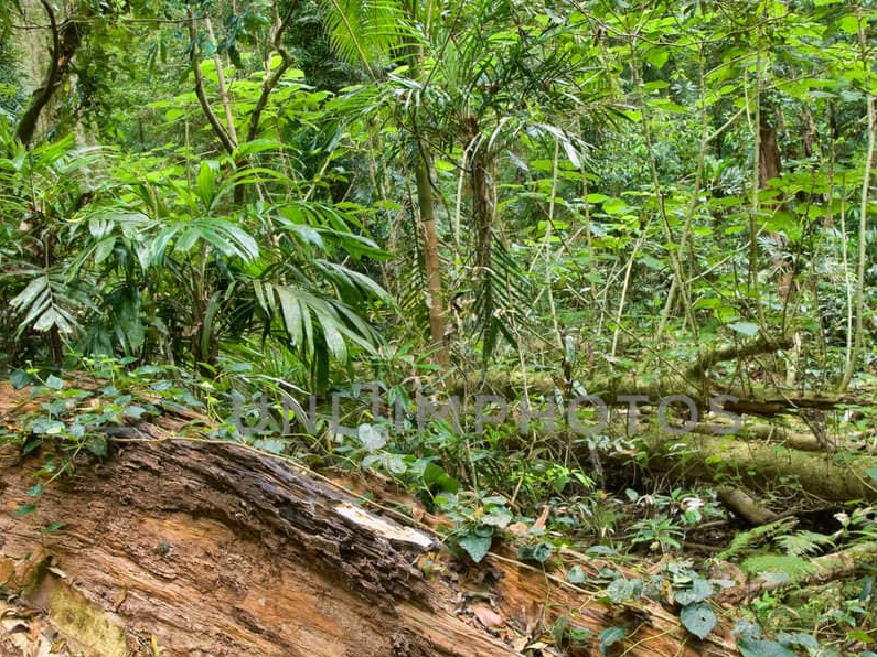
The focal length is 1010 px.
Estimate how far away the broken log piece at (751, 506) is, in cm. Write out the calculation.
Edge pixels: (718, 487), (769, 523)
Real size ≈ 34.1 cm
Size in pixels = √((769 − 718)² + (523 − 487)²) = 62 px
Depth = focal length × real size ÷ size in pixels = 1010 × 34.1 ÷ 62 = 555.5 cm
